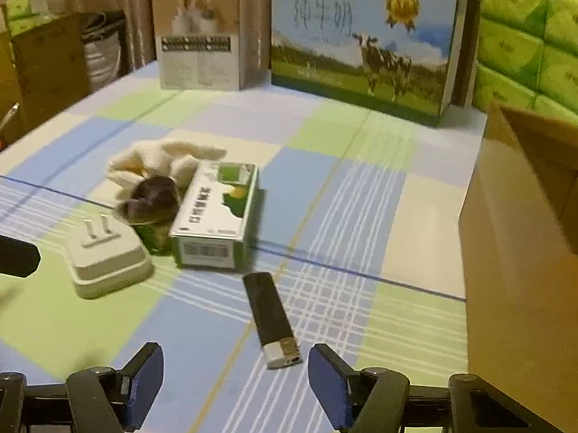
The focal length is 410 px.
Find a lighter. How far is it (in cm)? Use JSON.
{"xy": [272, 319], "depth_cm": 27.0}
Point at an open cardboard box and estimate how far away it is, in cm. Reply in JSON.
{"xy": [565, 258], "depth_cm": 12.8}
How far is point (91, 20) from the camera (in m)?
1.315
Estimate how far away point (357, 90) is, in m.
0.540
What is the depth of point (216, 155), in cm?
40.1
